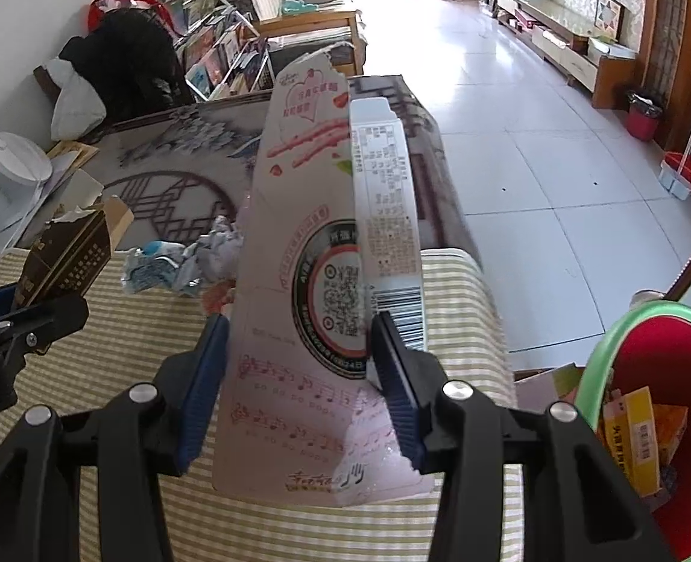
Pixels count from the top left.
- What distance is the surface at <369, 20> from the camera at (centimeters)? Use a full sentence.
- The estimated depth of the surface at <369, 20> from the camera is 312.3 cm.
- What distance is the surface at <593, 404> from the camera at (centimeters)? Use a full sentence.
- The estimated depth of the surface at <593, 404> from the camera is 20.3 cm.
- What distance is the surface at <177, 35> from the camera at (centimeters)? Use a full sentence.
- The estimated depth of the surface at <177, 35> from the camera is 108.3 cm.
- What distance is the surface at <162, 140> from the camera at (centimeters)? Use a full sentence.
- The estimated depth of the surface at <162, 140> from the camera is 59.1 cm.
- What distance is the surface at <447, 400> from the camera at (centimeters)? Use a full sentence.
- The estimated depth of the surface at <447, 400> from the camera is 8.0 cm.
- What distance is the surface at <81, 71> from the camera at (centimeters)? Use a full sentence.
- The estimated depth of the surface at <81, 71> from the camera is 63.5 cm.
